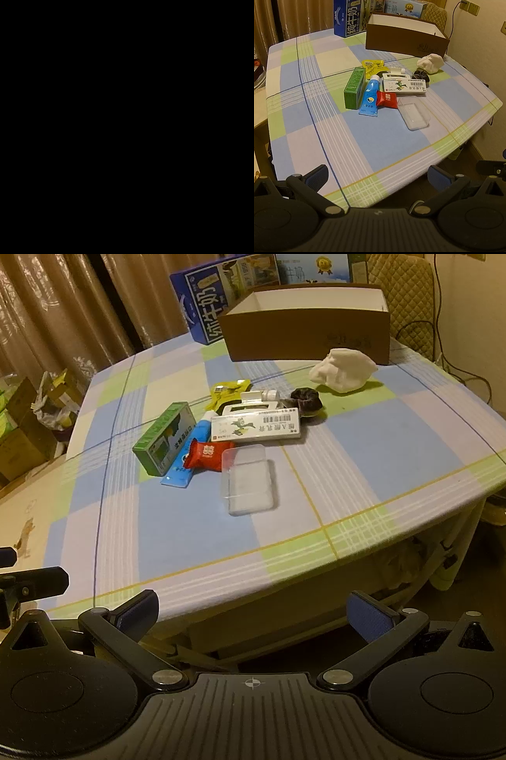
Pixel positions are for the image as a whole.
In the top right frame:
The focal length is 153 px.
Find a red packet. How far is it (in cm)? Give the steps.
Pixel: (386, 99)
Edges: (377, 98), (397, 101)
Apparent size = √((397 − 377)² + (101 − 98)²) = 20 px
Physical size ≈ 5.3 cm
Distance = focal length × physical size ÷ apparent size = 153 × 5.3 ÷ 20 = 40.5 cm
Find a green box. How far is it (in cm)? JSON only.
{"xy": [354, 88], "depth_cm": 34.3}
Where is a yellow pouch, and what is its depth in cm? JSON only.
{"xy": [372, 65], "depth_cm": 48.5}
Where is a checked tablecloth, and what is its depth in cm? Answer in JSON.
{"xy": [320, 122], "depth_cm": 34.7}
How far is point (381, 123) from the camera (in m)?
0.362
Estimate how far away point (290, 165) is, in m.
0.275
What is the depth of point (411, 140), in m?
0.340
